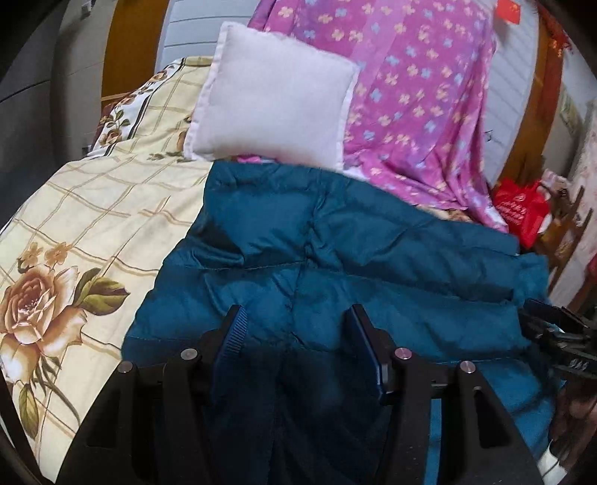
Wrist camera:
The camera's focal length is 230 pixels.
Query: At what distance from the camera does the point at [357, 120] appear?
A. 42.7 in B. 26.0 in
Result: B. 26.0 in
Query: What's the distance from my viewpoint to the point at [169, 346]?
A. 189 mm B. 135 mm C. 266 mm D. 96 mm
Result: D. 96 mm
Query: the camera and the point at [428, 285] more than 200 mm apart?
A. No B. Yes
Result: A. No
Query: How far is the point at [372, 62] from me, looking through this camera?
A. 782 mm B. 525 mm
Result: B. 525 mm
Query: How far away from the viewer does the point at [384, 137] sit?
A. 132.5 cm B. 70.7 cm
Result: B. 70.7 cm
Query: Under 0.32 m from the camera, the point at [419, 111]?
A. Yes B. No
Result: B. No
